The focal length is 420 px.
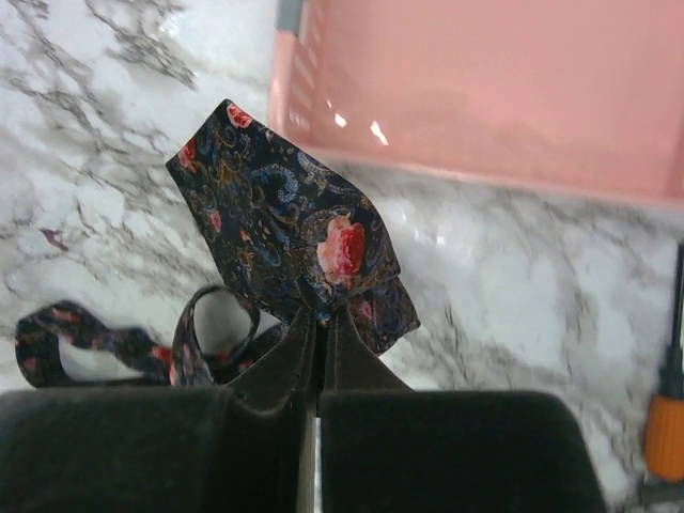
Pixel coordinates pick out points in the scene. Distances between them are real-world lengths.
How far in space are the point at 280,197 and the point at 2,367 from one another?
38.4 centimetres

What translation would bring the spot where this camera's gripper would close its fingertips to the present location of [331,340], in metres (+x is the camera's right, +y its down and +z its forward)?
(0.003, 0.001, -0.042)

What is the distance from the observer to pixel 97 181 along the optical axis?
33.2 cm

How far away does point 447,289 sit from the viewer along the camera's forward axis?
33.3 cm

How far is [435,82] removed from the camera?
306 mm

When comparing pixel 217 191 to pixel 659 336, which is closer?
pixel 217 191

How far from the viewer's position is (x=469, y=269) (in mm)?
330

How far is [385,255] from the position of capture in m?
0.141

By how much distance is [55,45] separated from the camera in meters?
0.316

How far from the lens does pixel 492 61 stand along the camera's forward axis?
0.991 ft

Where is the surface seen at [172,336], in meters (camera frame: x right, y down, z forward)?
(-0.145, 0.065, 0.351)

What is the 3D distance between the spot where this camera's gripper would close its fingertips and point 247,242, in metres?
0.039

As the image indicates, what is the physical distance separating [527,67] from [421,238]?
14.5 cm

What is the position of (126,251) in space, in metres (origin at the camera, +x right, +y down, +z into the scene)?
(-0.178, -0.006, 0.340)

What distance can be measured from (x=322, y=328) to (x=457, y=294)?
0.235 meters

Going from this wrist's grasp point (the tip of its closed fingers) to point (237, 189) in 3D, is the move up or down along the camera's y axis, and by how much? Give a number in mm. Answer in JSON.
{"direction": "up", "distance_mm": 43}

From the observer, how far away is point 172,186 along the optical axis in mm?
329

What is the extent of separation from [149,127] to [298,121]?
0.135m

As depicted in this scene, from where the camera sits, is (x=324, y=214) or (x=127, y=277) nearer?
(x=324, y=214)

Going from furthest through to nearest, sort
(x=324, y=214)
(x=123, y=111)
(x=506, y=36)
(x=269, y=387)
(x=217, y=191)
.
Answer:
1. (x=123, y=111)
2. (x=506, y=36)
3. (x=217, y=191)
4. (x=324, y=214)
5. (x=269, y=387)

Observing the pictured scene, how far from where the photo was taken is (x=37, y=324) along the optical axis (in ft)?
1.134

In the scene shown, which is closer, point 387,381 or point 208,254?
point 387,381

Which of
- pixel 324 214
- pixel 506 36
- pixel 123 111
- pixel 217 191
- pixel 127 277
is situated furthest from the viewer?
pixel 127 277

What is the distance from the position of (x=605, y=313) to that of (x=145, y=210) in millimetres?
375

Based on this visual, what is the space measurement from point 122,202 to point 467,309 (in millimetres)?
289

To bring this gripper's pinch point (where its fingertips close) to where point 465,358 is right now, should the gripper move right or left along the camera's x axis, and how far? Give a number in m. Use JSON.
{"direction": "right", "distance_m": 0.104}

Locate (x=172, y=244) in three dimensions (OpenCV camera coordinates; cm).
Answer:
(-13.9, -1.2, 33.7)
